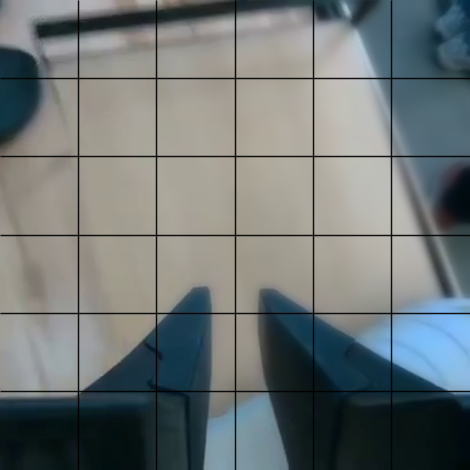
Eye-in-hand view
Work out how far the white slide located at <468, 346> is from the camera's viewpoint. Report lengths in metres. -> 0.199 meters
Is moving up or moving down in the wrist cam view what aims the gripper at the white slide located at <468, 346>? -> down
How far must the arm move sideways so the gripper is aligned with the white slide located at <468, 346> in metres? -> 0.114 meters to the right
